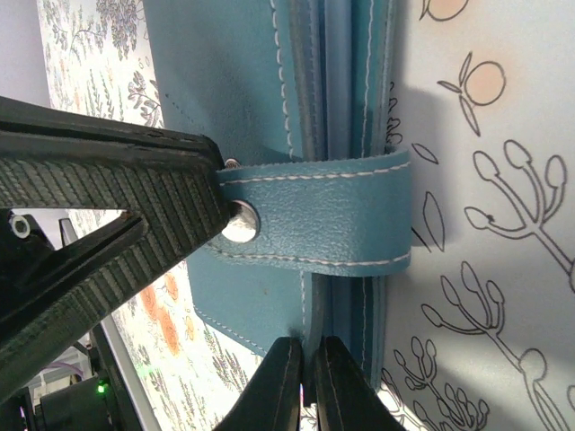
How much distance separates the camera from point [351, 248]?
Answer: Around 7 cm
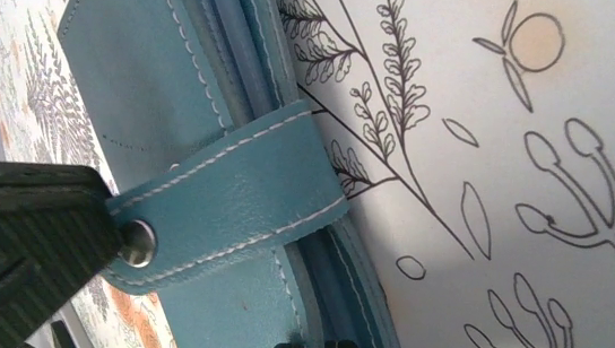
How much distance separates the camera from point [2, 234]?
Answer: Around 8 cm
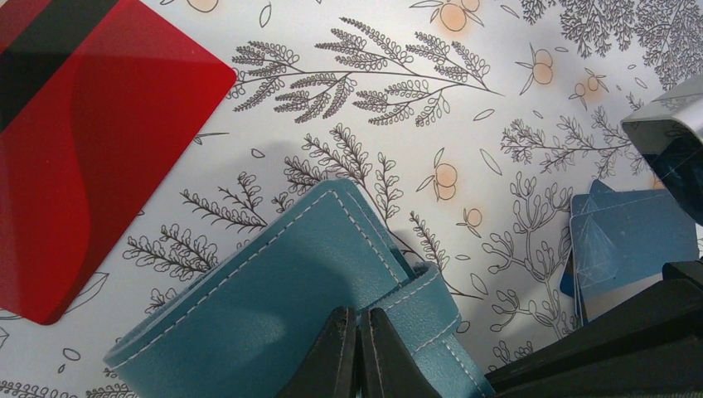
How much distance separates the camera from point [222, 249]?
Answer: Around 11 cm
